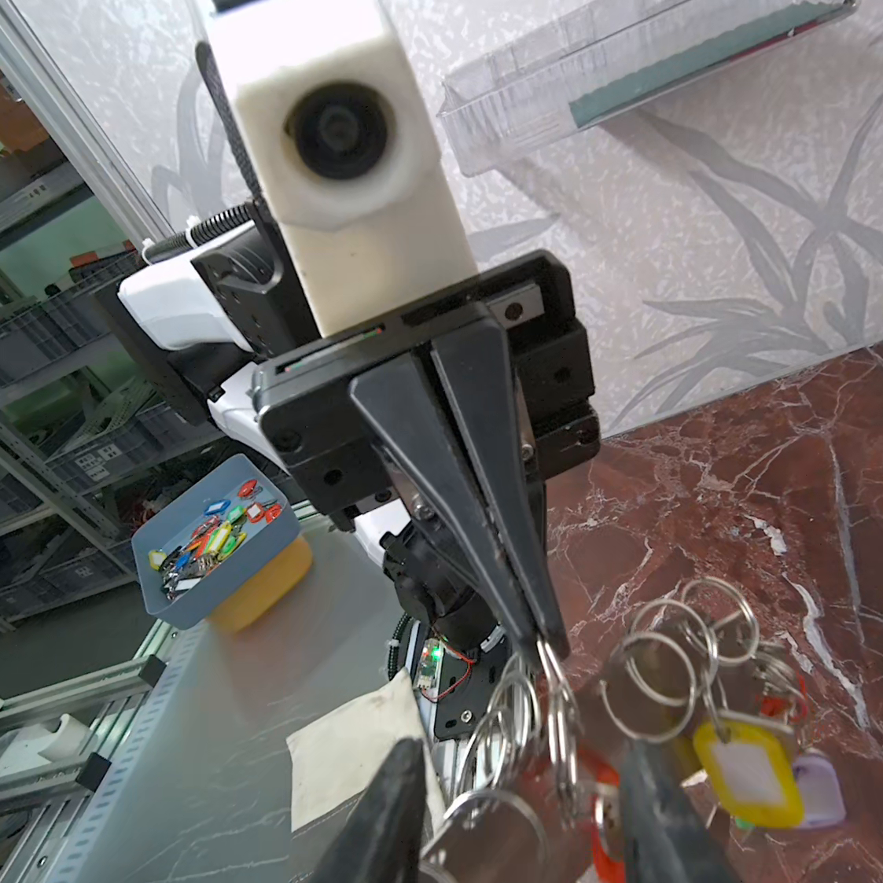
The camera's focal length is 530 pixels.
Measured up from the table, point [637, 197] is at 8.7 inches.
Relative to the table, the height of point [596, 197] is 9.4 inches.
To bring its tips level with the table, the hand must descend 12.3 inches.
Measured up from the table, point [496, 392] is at 13.3 inches.
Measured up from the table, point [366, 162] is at 15.5 inches.
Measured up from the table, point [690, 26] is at 14.0 inches.
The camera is 15.8 inches above the table.
